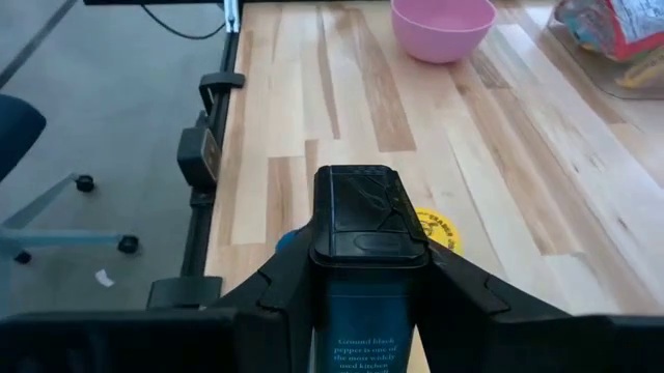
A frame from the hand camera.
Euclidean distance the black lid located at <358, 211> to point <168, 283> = 254 millimetres.
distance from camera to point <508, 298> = 63 millimetres.
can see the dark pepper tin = Yes.
